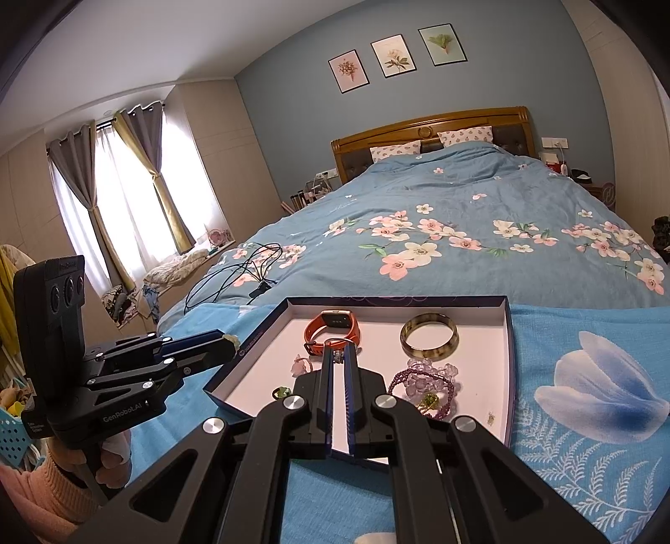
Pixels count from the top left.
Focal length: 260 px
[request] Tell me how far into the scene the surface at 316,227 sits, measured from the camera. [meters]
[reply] around 1.080 m
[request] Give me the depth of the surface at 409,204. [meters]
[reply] around 0.875 m
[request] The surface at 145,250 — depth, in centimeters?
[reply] around 197.4 cm
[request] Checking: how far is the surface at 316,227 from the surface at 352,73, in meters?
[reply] around 1.809 m
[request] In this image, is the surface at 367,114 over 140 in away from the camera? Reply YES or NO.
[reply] NO
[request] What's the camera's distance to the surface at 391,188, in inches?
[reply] around 45.7 in
